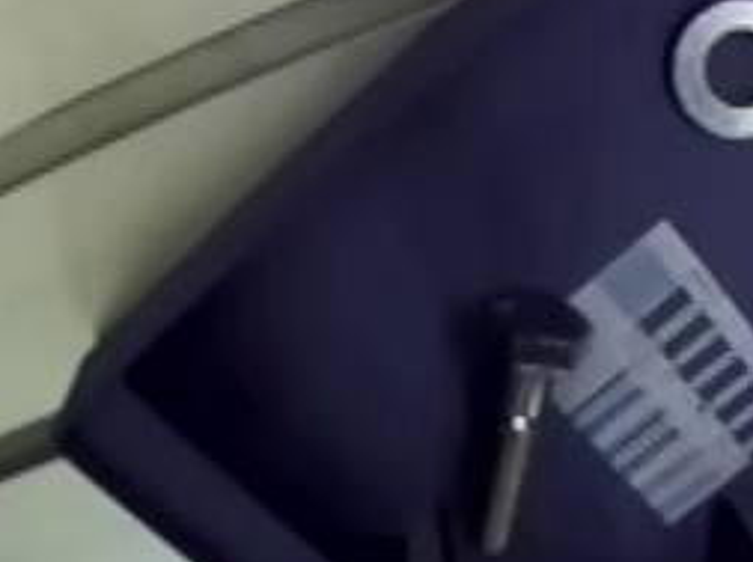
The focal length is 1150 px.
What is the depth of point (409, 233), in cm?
18.6
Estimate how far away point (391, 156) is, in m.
0.180
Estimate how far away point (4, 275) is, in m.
0.193
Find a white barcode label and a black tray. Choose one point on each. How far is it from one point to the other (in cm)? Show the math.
White barcode label: pixel (680, 396), depth ≈ 20.2 cm
Black tray: pixel (284, 396), depth ≈ 19.9 cm
Offset across the image ≈ 7.1 cm
Depth offset = 20.2 - 19.9 = 0.3 cm
Total distance = √(offset across the image² + depth offset²) = √(7.1² + 0.3²) = 7.1 cm
